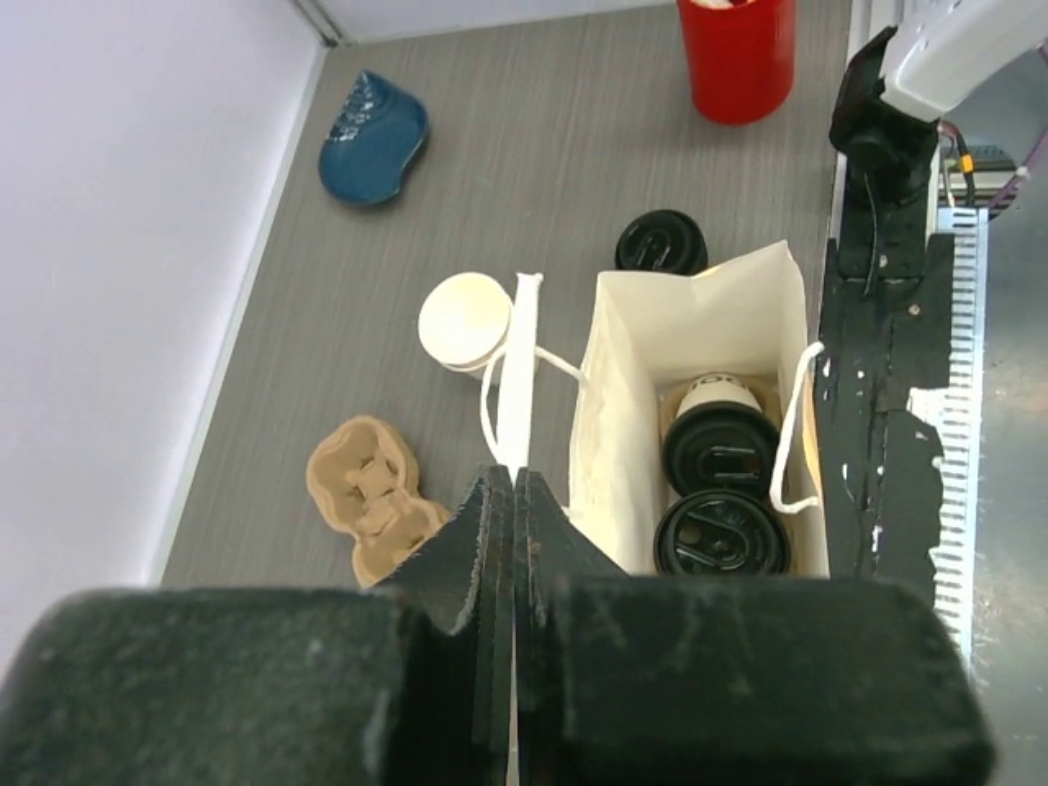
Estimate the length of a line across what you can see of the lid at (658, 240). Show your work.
True size ≈ 8.3 cm
Edges: (620, 237), (705, 245)
Size in the image = sqrt((705 - 620)^2 + (245 - 237)^2) = 85 px
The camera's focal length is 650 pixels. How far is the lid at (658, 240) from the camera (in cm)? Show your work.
Distance from the camera = focal length * true size / size in the image = 650 * 8.3 / 85 = 63.5 cm
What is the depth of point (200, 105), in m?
0.809
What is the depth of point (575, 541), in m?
0.096
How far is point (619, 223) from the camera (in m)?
0.698
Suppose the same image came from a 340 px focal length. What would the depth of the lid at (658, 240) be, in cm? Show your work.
Distance from the camera = focal length * true size / size in the image = 340 * 8.3 / 85 = 33.2 cm
